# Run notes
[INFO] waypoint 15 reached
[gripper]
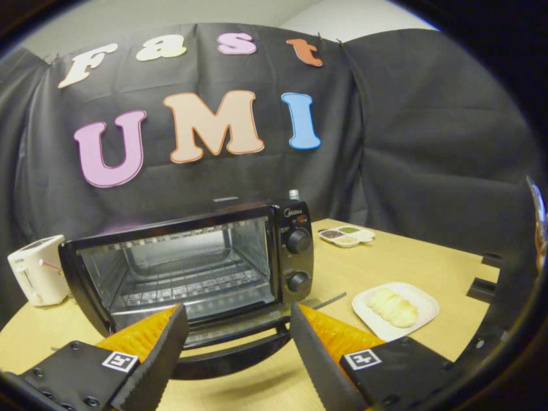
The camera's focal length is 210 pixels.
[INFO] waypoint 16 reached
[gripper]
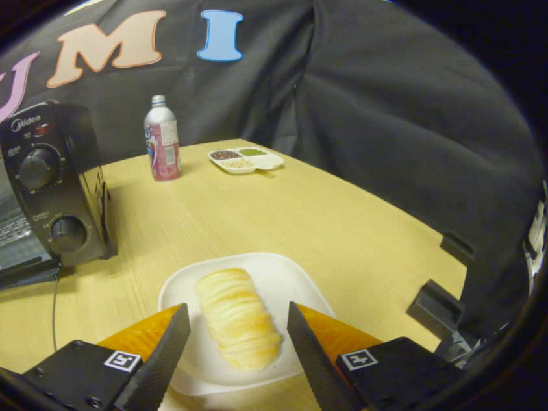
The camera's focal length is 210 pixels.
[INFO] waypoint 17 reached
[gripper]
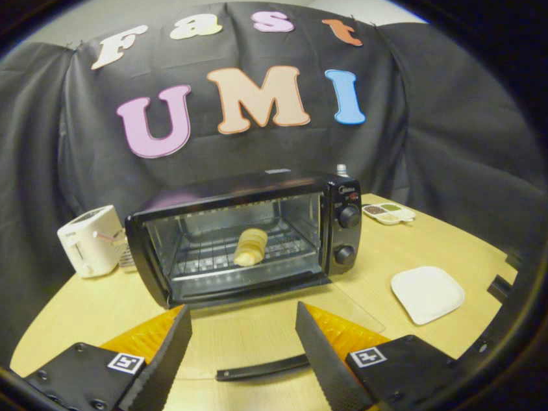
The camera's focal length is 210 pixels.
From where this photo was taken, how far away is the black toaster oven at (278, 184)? ~0.288 m
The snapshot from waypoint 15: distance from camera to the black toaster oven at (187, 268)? ~0.379 m
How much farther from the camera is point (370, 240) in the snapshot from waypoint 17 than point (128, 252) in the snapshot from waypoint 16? 0.294 m
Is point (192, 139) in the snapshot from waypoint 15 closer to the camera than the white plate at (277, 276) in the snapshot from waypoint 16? No
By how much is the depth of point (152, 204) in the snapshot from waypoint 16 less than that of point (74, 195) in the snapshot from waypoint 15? 0.211 m
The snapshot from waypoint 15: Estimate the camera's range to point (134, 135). ~0.581 m
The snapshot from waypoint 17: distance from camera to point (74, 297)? ~0.271 m
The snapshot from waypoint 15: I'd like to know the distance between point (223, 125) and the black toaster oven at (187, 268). ~0.586 m
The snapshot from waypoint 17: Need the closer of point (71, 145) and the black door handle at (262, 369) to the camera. The black door handle at (262, 369)
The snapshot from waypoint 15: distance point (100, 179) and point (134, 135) ~0.214 m
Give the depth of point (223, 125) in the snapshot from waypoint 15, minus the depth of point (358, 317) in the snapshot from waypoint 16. 0.547 m
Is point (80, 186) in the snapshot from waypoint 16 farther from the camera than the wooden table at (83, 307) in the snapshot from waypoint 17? No
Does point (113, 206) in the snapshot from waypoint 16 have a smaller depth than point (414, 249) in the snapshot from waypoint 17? Yes
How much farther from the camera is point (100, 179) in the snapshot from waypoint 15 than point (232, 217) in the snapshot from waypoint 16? 0.261 m
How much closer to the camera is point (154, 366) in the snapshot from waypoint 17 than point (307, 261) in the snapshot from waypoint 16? 0.179 m
